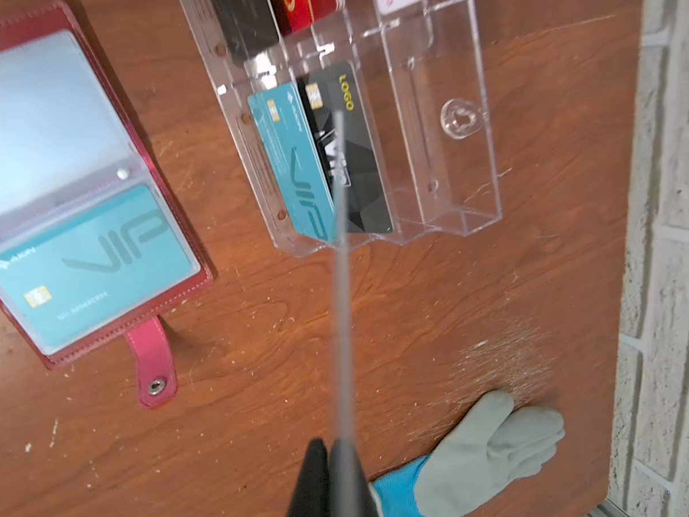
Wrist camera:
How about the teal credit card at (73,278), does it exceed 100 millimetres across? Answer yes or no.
no
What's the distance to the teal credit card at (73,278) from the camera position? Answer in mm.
213
